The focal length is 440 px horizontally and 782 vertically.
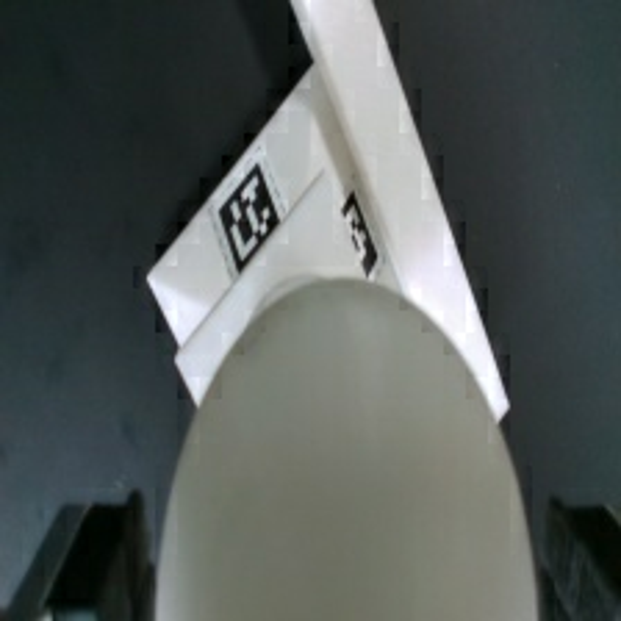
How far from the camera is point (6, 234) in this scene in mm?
182

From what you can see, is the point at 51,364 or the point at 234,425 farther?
the point at 51,364

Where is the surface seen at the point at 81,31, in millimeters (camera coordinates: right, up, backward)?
(-94, 62, -177)

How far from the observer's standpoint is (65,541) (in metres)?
0.074

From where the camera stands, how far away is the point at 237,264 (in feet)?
0.581

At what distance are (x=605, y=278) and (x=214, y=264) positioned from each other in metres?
0.190

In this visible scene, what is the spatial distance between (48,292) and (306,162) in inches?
4.50

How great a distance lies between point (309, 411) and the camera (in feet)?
0.240

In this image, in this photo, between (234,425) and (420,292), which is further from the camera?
(420,292)

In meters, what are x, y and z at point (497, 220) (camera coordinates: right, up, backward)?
(0.087, 0.023, -0.208)

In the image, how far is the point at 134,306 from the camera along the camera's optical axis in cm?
19.2

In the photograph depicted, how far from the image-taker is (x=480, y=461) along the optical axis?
0.074 meters

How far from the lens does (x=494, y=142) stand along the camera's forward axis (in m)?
0.204

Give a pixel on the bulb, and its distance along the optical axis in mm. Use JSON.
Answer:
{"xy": [339, 458], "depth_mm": 71}

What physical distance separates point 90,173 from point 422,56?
0.477ft

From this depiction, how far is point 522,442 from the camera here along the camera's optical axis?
225 mm

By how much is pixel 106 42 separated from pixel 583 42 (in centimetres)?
21.0

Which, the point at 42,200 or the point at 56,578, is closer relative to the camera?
the point at 56,578
